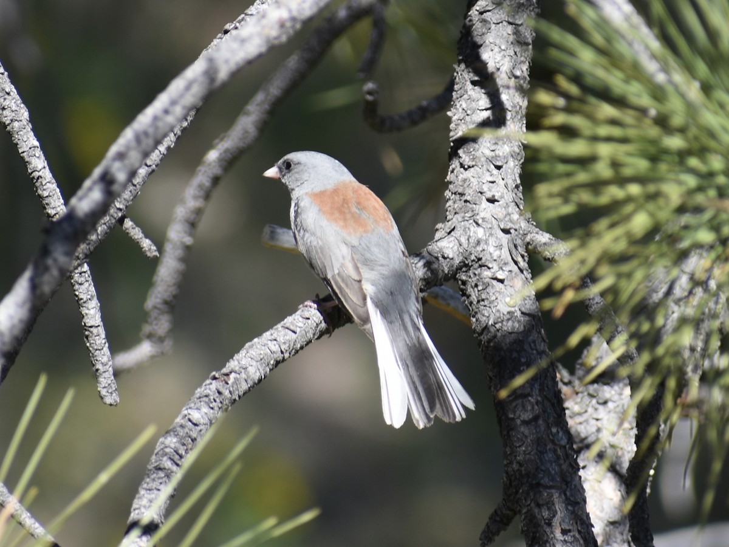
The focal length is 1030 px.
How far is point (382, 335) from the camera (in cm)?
45.3
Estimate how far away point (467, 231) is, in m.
0.386
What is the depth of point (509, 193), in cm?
38.9
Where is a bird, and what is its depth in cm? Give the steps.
Pixel: (370, 284)
Edge pixels: (300, 153), (444, 420)
Size in pixels = sqrt((444 - 300)^2 + (420 - 153)^2) = 303 px
Actual size: about 13.7 cm
Distance from the camera = focal length * actual size / size in pixels = 1030 * 13.7 / 303 = 46.6 cm
